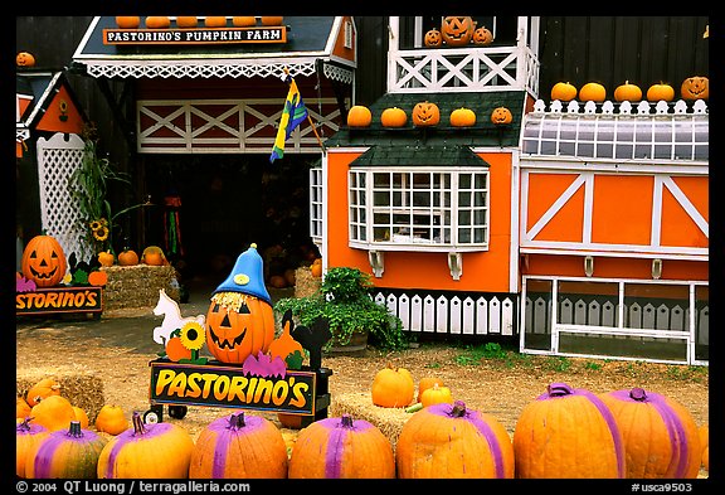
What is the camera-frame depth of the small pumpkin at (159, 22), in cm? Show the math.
Opposite edges: (145, 22), (170, 22)
Physical span across the line of sight ≈ 38.5 cm
Span in the image = 170 − 145 = 25 px
Focal length ≈ 890 px
Depth = focal length × physical span / span in the image = 890 × 38.5 / 25 = 1370.6 cm
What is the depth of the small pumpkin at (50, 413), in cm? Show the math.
Opposite edges: (30, 413), (74, 413)
Physical span across the line of sight ≈ 31.6 cm
Span in the image = 74 − 30 = 44 px
Depth = focal length × physical span / span in the image = 890 × 31.6 / 44 = 639.2 cm
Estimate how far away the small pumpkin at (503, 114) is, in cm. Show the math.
Opposite edges: (490, 117), (513, 117)
Physical span across the line of sight ≈ 28.8 cm
Span in the image = 513 − 490 = 23 px
Depth = focal length × physical span / span in the image = 890 × 28.8 / 23 = 1114.4 cm
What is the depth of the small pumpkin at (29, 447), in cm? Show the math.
Opposite edges: (30, 418), (29, 477)
Physical span across the line of sight ≈ 35.3 cm
Span in the image = √((30 − 29)² + (477 − 418)²) = 59 px
Depth = focal length × physical span / span in the image = 890 × 35.3 / 59 = 532.5 cm
